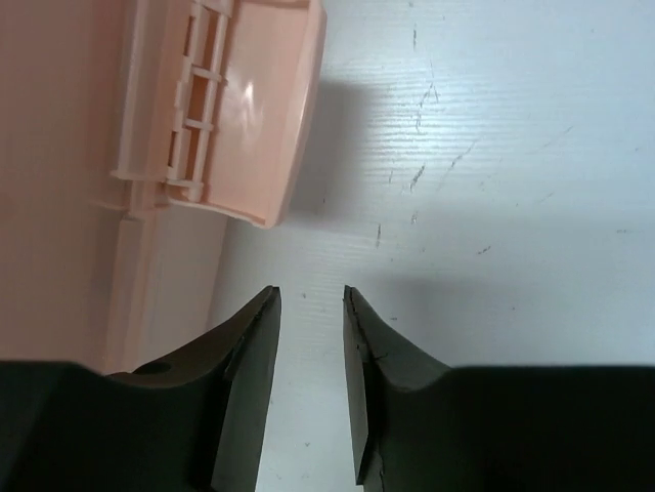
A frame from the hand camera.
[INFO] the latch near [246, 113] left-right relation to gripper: left
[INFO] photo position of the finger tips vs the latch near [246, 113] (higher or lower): lower
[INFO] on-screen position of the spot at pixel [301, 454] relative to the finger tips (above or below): below
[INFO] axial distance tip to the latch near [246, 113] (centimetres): 6.7
